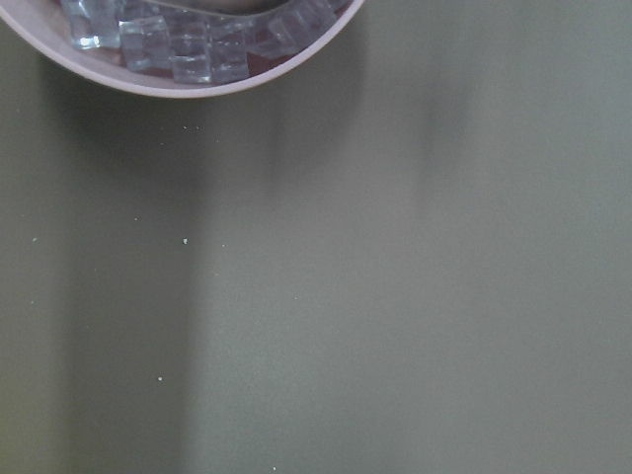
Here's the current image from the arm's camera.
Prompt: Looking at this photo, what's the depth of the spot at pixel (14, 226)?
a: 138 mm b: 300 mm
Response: b

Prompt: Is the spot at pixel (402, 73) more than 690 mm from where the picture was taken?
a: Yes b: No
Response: b

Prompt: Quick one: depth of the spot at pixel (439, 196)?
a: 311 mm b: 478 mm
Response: a

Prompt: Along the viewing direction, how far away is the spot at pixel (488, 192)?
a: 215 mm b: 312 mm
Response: b

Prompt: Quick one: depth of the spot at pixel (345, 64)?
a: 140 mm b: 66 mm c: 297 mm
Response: c

